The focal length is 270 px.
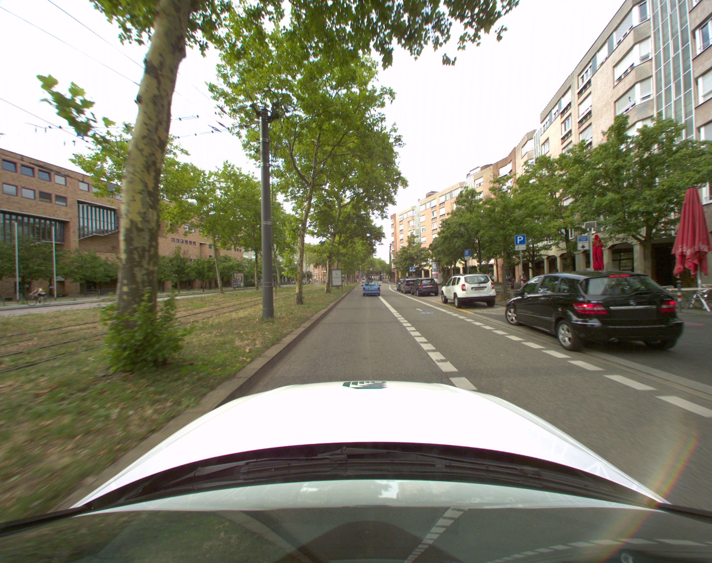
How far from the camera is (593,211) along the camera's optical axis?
14.7 meters

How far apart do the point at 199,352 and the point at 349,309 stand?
9207mm

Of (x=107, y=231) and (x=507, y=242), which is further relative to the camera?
(x=107, y=231)

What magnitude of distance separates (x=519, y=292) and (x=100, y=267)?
50412 millimetres

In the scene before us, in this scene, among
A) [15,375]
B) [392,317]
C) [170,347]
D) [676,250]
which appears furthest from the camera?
[676,250]

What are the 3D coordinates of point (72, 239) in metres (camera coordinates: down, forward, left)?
(-6.63, 44.13, 47.72)

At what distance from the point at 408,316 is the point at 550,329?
5.20 m

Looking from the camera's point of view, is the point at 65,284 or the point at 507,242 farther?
the point at 65,284

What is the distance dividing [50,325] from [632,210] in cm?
2540

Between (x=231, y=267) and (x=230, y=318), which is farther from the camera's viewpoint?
(x=231, y=267)

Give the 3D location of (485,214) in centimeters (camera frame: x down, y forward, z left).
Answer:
(-352, 1459, -681)

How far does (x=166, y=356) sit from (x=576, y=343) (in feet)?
24.3

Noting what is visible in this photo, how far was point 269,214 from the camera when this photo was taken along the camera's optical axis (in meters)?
9.24

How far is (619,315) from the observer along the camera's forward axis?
4.93 metres

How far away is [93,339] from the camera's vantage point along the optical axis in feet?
24.3

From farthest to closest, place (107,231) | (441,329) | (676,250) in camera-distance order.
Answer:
(107,231) → (676,250) → (441,329)

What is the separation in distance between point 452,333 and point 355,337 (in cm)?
260

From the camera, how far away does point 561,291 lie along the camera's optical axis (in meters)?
5.79

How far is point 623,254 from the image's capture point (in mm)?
27501

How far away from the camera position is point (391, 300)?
19.0 m

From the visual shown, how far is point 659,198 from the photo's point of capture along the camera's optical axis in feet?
40.4

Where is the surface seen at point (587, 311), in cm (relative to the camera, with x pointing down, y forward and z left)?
(59, 508, -433)

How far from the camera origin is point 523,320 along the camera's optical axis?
788 centimetres
